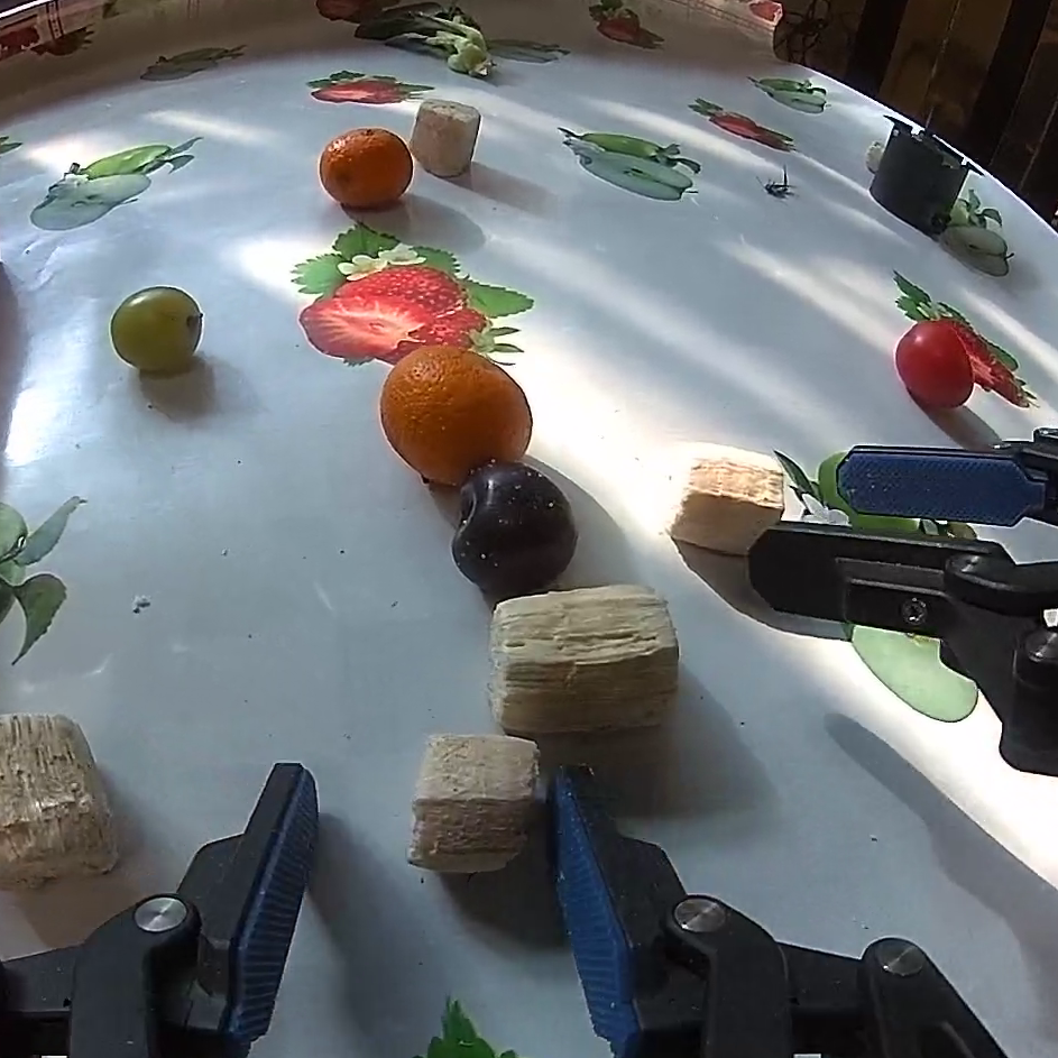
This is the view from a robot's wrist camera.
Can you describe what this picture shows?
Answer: Robot grippers reach over a pale surface printed with fruit, on which lie rough beige blocks and several round fruit-like objects in orange, green, red and dark purple.
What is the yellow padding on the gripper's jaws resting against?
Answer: The padding on the gripper's jaws is blue, not yellow.
is the small beige block near x=475, y=812 thinner than 10 millimetres across
Answer yes or no.
Answer: no
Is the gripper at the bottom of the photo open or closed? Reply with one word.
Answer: Open
